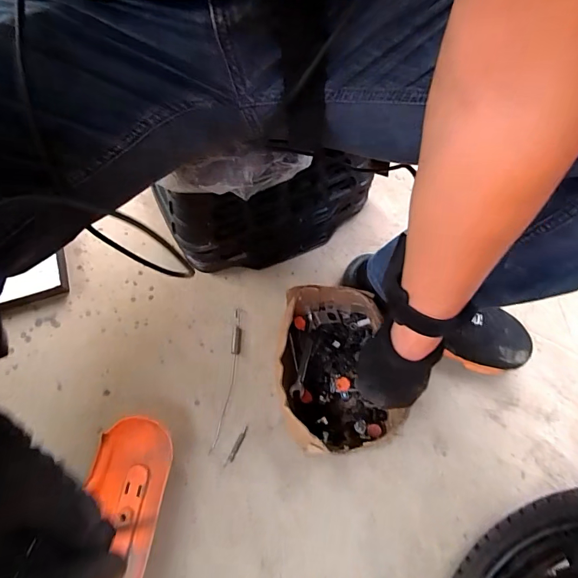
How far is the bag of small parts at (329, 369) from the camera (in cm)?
52.3
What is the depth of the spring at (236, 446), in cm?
53.5
